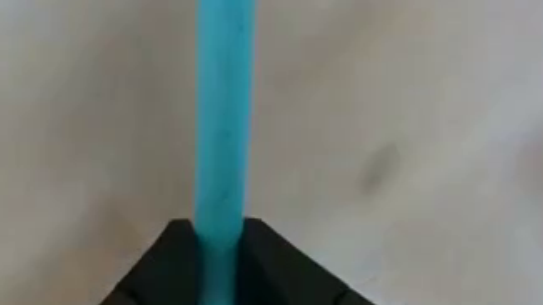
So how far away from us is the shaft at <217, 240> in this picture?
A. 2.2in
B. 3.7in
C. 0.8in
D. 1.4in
B.
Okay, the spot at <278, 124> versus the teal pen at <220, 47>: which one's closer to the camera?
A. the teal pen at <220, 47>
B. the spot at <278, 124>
A.
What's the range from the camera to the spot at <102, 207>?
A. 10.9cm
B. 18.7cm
A.
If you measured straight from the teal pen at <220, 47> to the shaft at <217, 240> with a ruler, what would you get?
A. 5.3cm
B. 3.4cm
B.
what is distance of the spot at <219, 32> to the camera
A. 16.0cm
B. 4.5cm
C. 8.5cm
C.
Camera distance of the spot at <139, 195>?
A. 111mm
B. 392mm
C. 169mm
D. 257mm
A.
